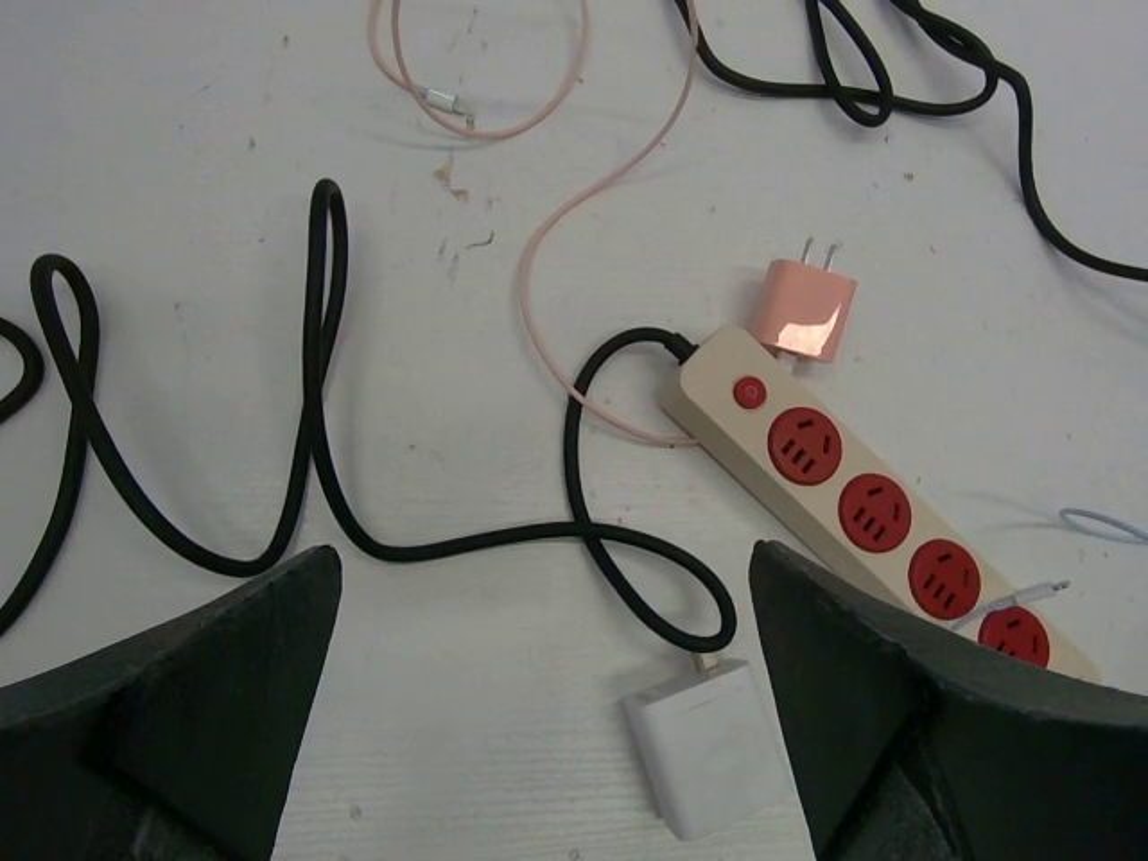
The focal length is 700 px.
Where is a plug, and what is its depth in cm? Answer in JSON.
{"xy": [802, 309], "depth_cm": 33.8}
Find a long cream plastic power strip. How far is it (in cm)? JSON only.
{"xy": [736, 399], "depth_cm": 31.7}
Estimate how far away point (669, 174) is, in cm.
37.8
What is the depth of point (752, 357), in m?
0.324
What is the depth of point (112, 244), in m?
0.316
